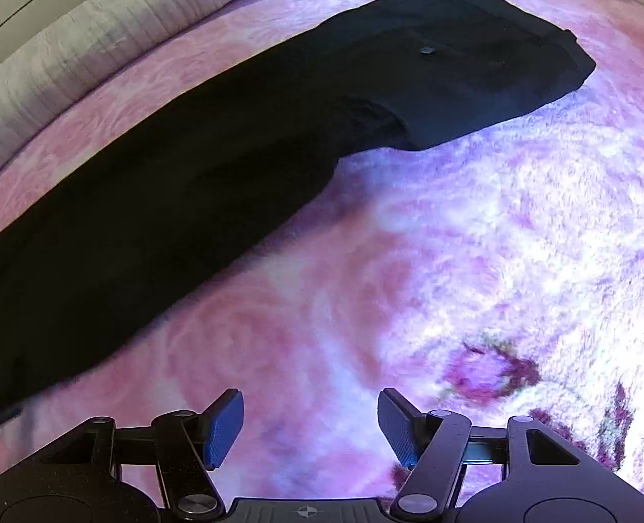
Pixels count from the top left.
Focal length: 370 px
deeper of the surface at (368, 19) and the surface at (265, 18)	surface at (265, 18)
the surface at (91, 197) depth value (inches)	12
the surface at (373, 488) observed depth (inches)	6
